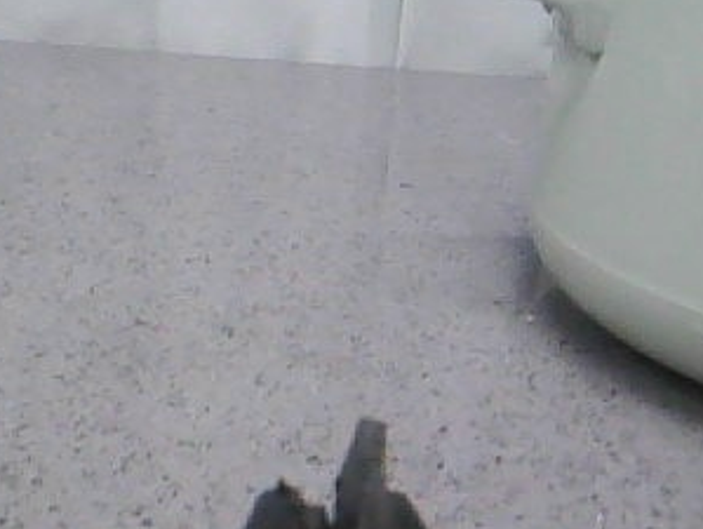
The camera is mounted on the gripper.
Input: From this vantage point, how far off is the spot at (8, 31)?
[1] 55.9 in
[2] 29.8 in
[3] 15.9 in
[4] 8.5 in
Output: 2
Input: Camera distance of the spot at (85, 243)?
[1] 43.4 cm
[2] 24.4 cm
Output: 1
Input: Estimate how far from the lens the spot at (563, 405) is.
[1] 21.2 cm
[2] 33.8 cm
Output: 2
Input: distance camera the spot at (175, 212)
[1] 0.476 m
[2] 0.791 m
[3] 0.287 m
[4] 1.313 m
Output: 1
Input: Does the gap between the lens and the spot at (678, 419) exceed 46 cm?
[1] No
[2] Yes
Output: 1
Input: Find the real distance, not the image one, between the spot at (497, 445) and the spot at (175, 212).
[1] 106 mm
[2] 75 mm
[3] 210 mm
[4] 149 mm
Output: 3
